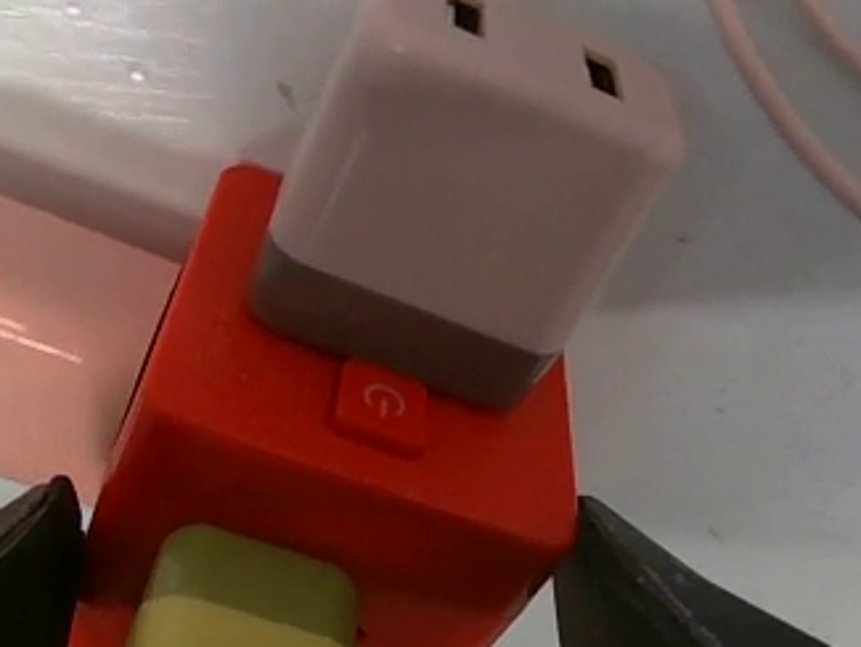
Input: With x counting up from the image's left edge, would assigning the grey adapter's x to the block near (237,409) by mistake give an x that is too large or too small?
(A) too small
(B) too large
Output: (B)
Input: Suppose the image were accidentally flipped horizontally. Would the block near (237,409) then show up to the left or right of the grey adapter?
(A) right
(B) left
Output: (A)
